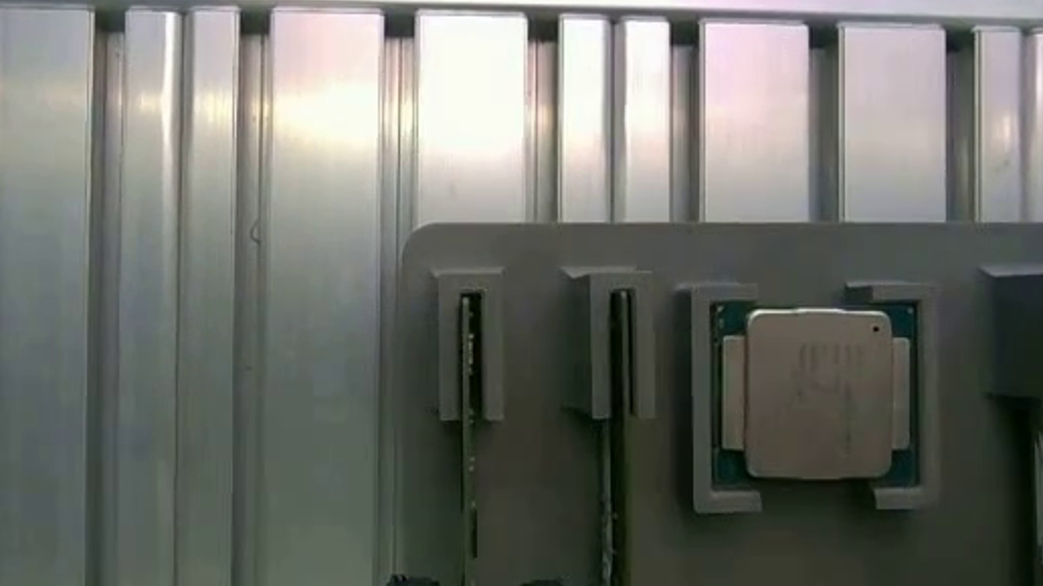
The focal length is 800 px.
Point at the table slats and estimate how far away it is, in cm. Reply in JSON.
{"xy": [324, 118], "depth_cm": 21.9}
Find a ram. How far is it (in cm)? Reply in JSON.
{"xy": [471, 419], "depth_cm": 19.4}
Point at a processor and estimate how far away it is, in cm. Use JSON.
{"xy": [817, 395], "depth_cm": 20.0}
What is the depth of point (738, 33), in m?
0.223
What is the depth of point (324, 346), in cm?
21.7
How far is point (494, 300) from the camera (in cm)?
18.9
